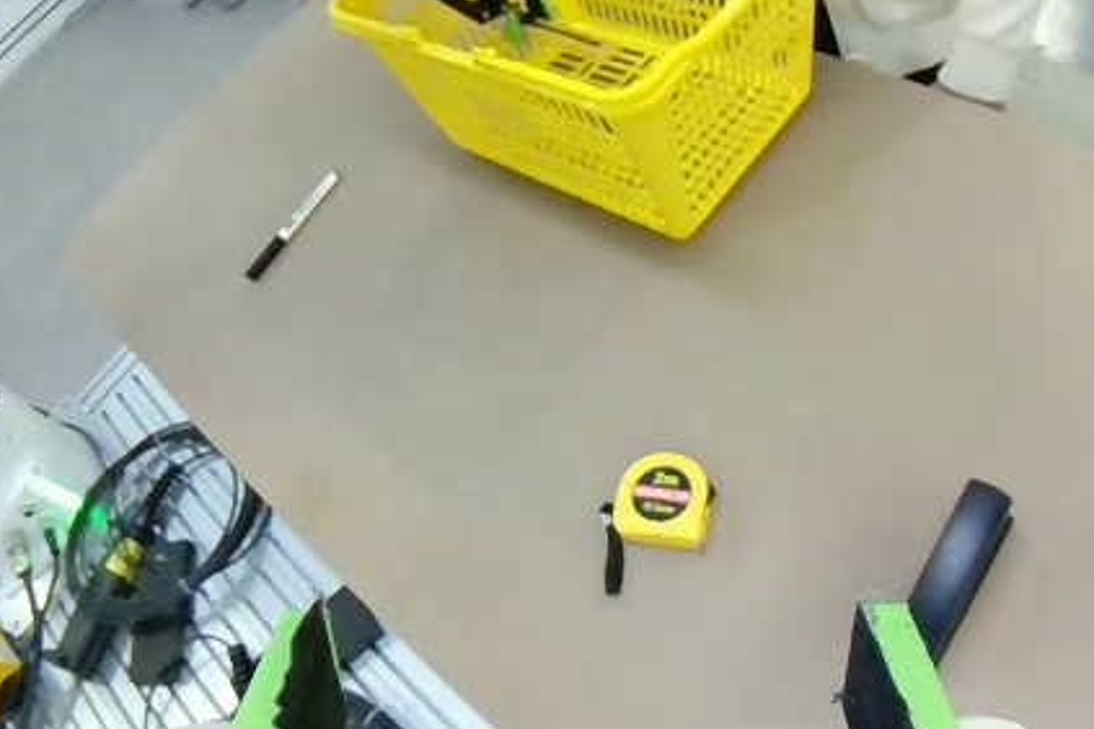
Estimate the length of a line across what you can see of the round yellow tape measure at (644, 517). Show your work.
Physical size ≈ 7.2 cm
Endpoints: (609, 537), (709, 482)
Size in pixels = sqrt((709 - 609)^2 + (537 - 482)^2) = 114 px
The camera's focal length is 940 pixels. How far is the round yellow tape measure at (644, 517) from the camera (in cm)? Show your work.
Distance = focal length * physical size / size in pixels = 940 * 7.2 / 114 = 59.4 cm
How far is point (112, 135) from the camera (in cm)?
293.6
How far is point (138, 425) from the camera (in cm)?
100.5
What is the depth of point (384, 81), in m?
0.982
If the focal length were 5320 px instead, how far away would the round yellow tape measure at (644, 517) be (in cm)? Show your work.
Distance = focal length * physical size / size in pixels = 5320 * 7.2 / 114 = 336.0 cm
